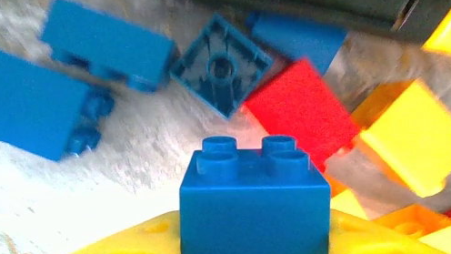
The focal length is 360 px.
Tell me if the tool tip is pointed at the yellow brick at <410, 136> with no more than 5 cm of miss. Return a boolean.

false

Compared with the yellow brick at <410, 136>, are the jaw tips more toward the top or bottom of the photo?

bottom

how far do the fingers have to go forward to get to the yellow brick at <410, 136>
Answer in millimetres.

57 mm

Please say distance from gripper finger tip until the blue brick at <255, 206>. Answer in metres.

0.024 m

